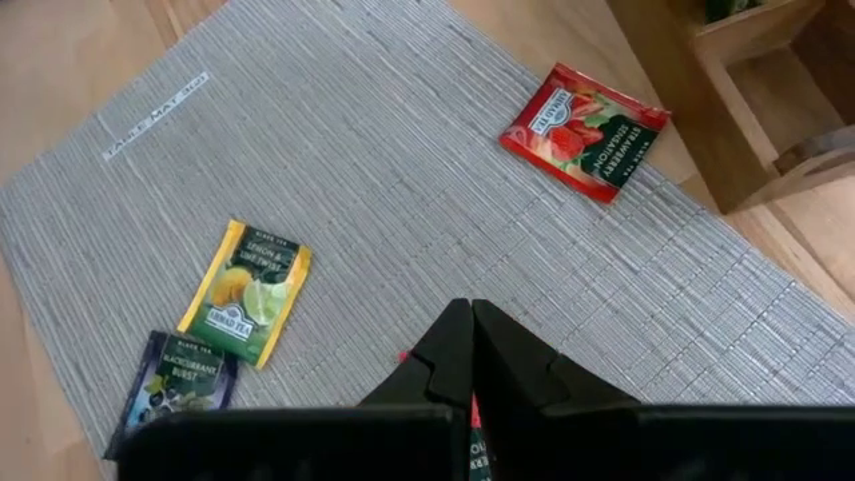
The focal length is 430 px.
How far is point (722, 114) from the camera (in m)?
0.200
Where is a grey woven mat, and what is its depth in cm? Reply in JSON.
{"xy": [400, 147], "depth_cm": 27.5}
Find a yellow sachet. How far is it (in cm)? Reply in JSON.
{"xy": [247, 290], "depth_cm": 26.2}
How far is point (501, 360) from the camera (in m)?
0.073
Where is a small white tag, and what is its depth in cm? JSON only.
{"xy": [158, 116], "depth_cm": 32.3}
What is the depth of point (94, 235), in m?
0.303
